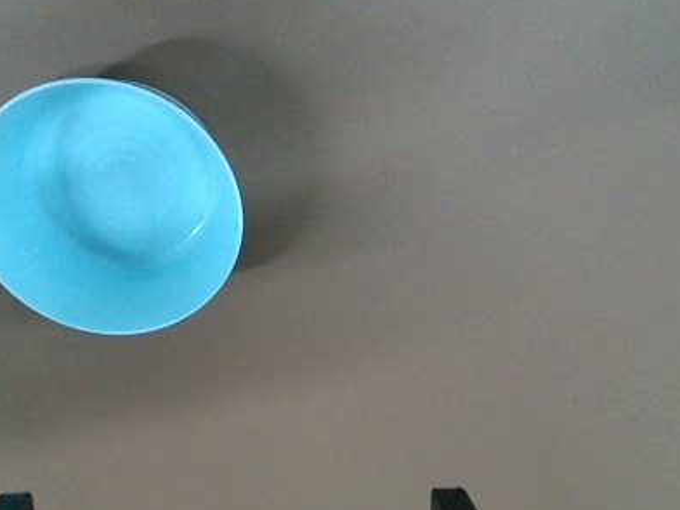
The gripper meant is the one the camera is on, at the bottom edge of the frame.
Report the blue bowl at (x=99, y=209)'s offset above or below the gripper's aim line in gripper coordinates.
6.4 cm up

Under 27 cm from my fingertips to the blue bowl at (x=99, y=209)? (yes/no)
yes

